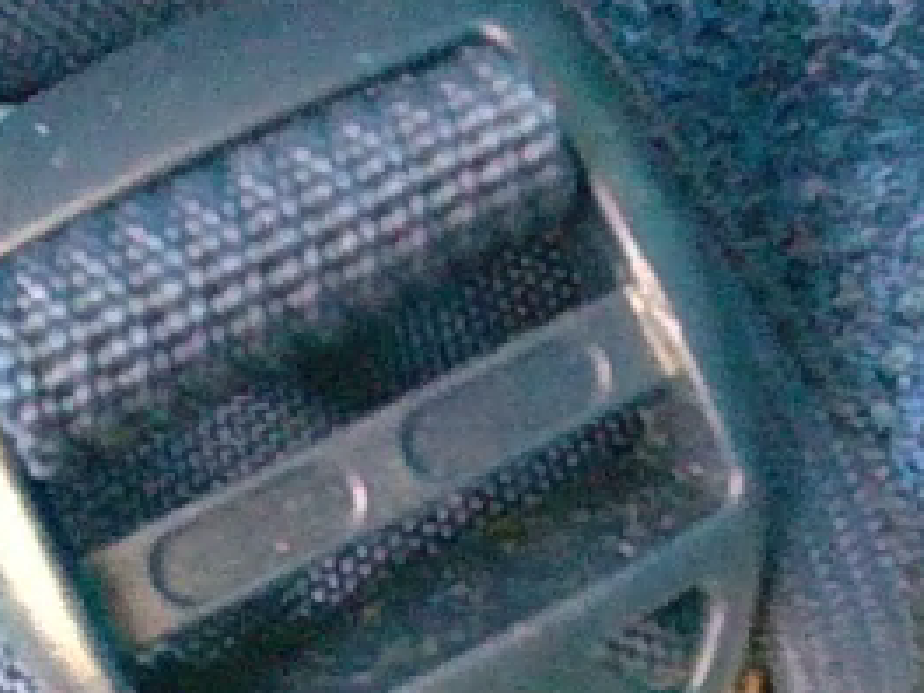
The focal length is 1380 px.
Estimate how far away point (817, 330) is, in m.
0.080
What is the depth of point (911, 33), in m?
0.086
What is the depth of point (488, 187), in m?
0.068
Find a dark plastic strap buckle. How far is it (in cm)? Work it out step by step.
Position in the image: (397, 691)
Endpoints: (2, 613), (726, 277)
Span in the image = √((726 - 2)² + (613 - 277)²) = 798 px
Physical span ≈ 4.0 cm
Depth = focal length · physical span / span in the image = 1380 · 4.0 / 798 = 6.9 cm
